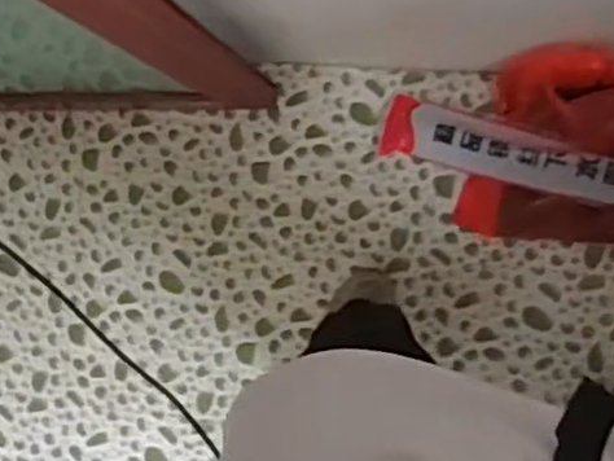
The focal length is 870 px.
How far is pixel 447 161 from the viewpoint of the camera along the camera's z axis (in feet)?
4.358

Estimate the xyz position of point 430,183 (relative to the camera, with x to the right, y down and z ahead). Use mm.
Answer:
(191, -73, 1352)

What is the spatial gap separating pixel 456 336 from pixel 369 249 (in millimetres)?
190

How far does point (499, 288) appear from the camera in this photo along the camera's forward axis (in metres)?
1.334

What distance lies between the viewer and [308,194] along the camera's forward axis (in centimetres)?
138.2

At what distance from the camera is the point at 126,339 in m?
1.439

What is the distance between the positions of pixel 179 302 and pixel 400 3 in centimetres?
58.8

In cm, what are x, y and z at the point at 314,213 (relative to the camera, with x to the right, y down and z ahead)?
(1.1, -2.7, 137.9)

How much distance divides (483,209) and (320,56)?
344 mm

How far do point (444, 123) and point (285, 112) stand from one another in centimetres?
25.1

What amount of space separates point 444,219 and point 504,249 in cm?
10.1

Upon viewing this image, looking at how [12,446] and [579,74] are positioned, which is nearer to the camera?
[579,74]

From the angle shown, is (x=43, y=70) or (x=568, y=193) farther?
(x=43, y=70)

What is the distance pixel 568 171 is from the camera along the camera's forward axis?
127.0 centimetres

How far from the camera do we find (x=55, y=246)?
4.820 ft

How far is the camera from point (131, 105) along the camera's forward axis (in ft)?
4.686

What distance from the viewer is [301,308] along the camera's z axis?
138.9 centimetres

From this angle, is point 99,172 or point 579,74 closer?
point 579,74

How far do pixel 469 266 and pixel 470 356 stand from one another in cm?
13.9

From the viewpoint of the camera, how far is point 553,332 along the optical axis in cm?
130.9

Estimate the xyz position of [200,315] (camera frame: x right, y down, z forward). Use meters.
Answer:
(-0.174, 0.139, 1.426)
